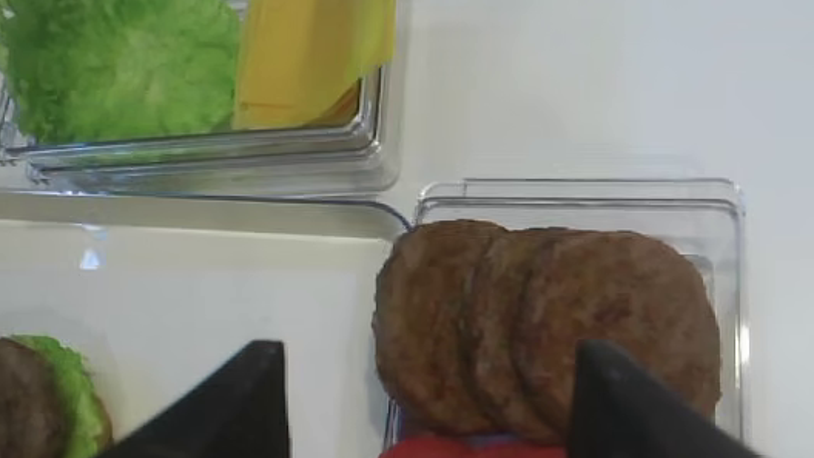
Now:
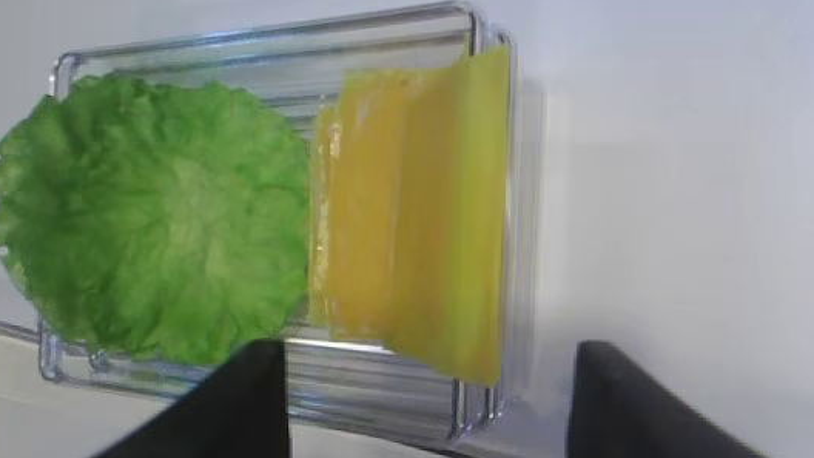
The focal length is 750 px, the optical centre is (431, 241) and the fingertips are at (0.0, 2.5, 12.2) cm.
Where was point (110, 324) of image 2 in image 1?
[57, 129]
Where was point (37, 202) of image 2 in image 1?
[24, 15]
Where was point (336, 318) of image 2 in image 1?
[256, 119]
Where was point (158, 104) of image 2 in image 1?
out of view
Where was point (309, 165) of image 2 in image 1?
[240, 27]
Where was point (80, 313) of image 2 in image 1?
[39, 109]
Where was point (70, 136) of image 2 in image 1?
out of view
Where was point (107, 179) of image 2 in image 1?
[74, 26]
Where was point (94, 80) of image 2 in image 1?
out of view
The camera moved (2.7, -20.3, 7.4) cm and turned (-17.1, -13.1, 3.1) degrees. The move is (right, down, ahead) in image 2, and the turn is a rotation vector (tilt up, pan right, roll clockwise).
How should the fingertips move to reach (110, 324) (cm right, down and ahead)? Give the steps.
In image 1: (57, 129)
Lens distortion: small
Without the rotation = (57, 129) rotated by (17.1, 13.1, -3.1) degrees = (220, -81)
Shift in y = -81 − 324 = -405 px
Pixels from centre = -81 − 241 = -322 px
Depth = (focal length × move down − pixels from centre × move ahead) / shift = (750 × (-20.3) − (-322) × 7.4) / (-405) = (-15225 − (-2382.8)) / (-405) = -12842.2 / (-405) = 31.7 cm
Right of the camera ≈ -13.4 cm
Down from the camera ≈ 3.4 cm
From the fingertips = (right, down, depth) − fingertips = (-13.4, 3.4, 31.7) − (0.0, 2.5, 12.2) = (-13.4, 0.9, 19.5) cm
Would closing now pinch that exact spot? no
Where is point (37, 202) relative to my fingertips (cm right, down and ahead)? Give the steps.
In image 1: (24, 15)
Lens distortion: small
Without the rotation = (24, 15) rotated by (17.1, 13.1, -3.1) degrees = (169, -204)
Shift in y = -204 − 202 = -406 px
Pixels from centre = -204 − 241 = -445 px
Depth = (focal length × move down − pixels from centre × move ahead) / shift = (750 × (-20.3) − (-445) × 7.4) / (-406) = (-15225 − (-3293)) / (-406) = -11932 / (-406) = 29.4 cm
Right of the camera ≈ -15.3 cm
Down from the camera ≈ -1.5 cm
From the fingertips = (right, down, depth) − fingertips = (-15.3, -1.5, 29.4) − (0.0, 2.5, 12.2) = (-15.3, -4.0, 17.2) cm
Would closing now pinch that exact spot? no
